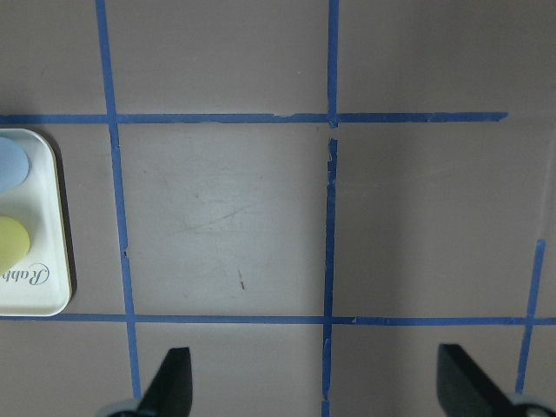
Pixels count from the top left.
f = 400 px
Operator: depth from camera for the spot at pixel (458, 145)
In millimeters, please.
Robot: 436 millimeters
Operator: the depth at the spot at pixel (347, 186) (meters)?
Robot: 0.45 meters
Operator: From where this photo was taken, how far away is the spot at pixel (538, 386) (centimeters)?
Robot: 50 centimeters
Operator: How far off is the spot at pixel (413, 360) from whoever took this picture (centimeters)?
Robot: 50 centimeters
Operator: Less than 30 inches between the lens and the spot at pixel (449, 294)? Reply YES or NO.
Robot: YES
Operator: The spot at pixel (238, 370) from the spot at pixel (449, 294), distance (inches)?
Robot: 11 inches
